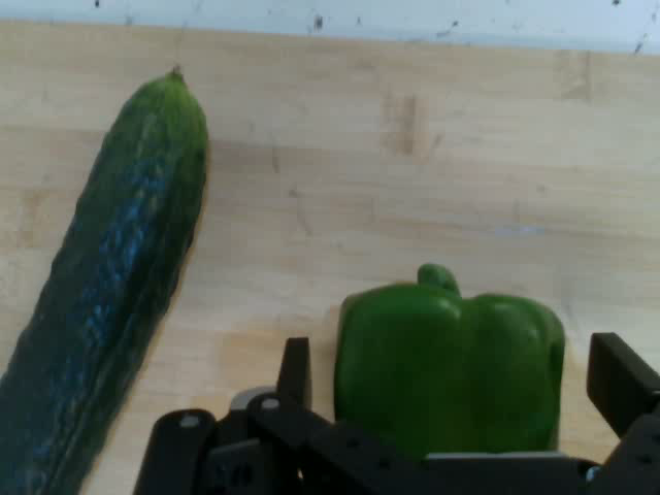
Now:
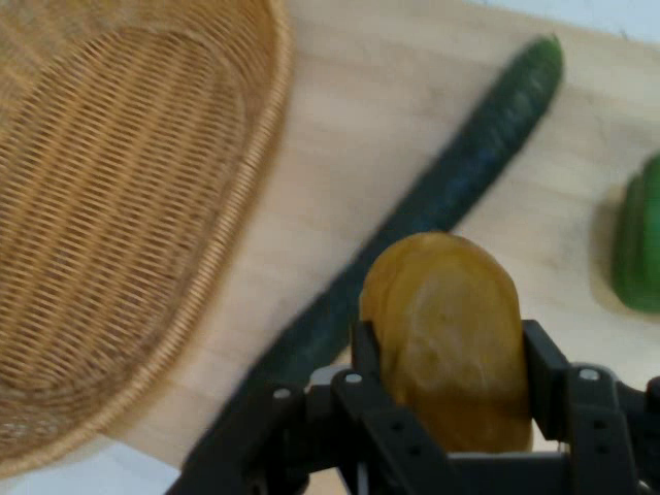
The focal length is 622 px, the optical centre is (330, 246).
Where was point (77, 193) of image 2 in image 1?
out of view
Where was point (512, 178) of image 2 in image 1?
[177, 329]
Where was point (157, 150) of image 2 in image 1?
out of view
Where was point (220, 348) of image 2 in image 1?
out of view
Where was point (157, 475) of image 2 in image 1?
out of view
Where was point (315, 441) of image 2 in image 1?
moved
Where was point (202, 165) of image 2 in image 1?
out of view
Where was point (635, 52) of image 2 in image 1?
[334, 62]
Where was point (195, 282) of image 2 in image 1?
out of view
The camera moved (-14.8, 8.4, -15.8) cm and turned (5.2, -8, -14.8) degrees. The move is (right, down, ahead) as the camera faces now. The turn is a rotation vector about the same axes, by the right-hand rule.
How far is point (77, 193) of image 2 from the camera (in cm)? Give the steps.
Match in image 1: out of view, so can't triangulate
Depth by eye ~ 42.5 cm
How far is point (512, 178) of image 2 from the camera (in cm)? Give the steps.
Match in image 1: (177, 329)
Lens distortion: small
Corrected for the turn = (177, 329) rotated by (-5.2, 8, 14.8) degrees = (241, 353)
Parallax in x = 241 - 512 = -271 px
Pixels from centre = 241 - 330 = -89 px
Depth = (focal length * move right - pixels from centre * move ahead) / parallax = (622 * (-14.8) - (-89) * (-15.8)) / (-271) = (-9205.6 - 1406.2) / (-271) = -10611.8 / (-271) = 39.2 cm
